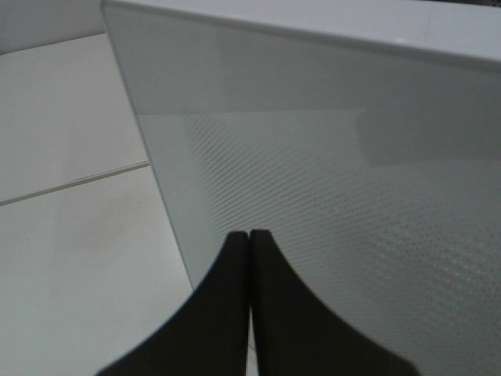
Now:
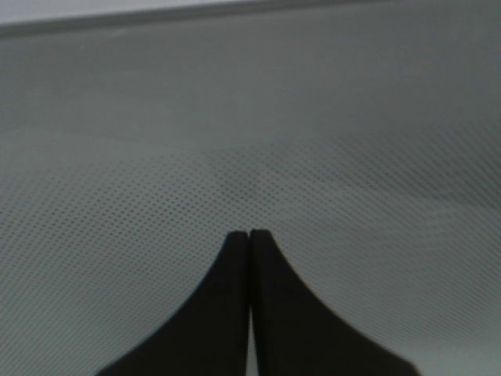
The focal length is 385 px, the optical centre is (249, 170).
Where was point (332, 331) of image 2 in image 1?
on the gripper
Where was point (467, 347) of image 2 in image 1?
out of view
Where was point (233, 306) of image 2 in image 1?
on the gripper
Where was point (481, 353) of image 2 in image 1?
out of view
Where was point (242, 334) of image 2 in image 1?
on the gripper
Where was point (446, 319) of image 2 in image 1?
out of view
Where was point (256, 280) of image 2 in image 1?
on the gripper
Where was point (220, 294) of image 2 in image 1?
on the gripper
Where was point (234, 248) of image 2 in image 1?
on the gripper
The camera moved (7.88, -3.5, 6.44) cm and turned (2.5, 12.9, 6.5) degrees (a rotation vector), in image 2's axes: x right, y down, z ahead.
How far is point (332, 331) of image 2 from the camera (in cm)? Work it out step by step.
Same point in image 1: it moves with the camera, so can't triangulate
Depth by eye ≈ 6.8 cm
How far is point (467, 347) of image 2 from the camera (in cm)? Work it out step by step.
Same point in image 1: out of view, so can't triangulate
Depth by eye ≈ 26.1 cm
